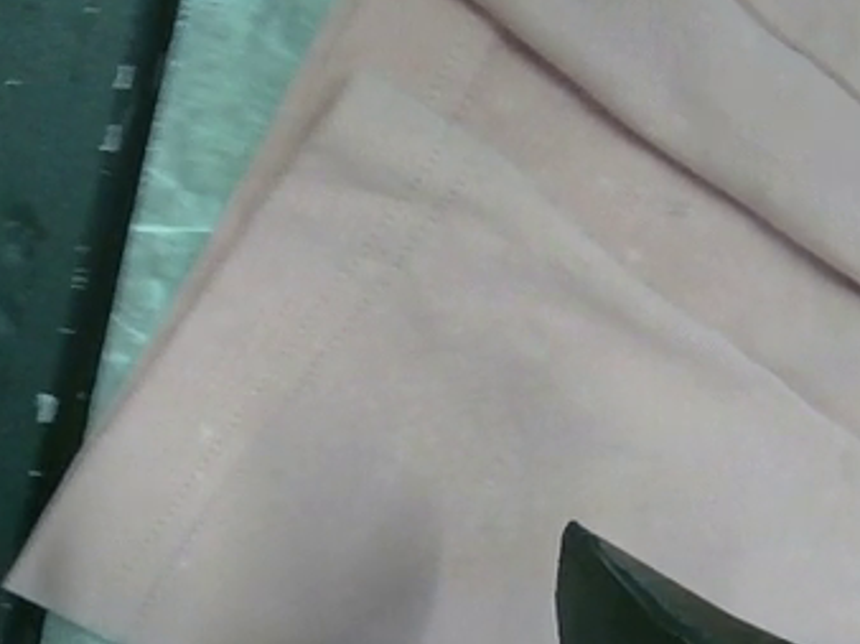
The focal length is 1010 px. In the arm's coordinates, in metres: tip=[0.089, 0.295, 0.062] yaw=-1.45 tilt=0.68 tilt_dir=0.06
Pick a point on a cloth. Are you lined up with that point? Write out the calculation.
Cloth: at (660, 217)
Where the gripper would land if it went straight down: (267, 476)
Error right in the picture ≈ 0.076 m
Error up in the picture ≈ 0.049 m
Picture right, in the arm's axes = (cos(yaw), sin(yaw)) = (cos(-1.45), sin(-1.45)) = (0.121, -0.993)
Picture up, in the arm's axes = (-sin(yaw), cos(yaw)) = (0.993, 0.121)
Move = error right · picture right + error up · picture up = 0.076 · (0.121, -0.993) + 0.049 · (0.993, 0.121) = (0.058, -0.070) m
New position = tip + move = (0.089, 0.295) + (0.058, -0.070) = (0.147, 0.225) m
Distance to move = √(0.058² + (-0.070)²) = 0.091 m
Lined up (within 0.02 m)? 0.091 ≥ 0.02, so no
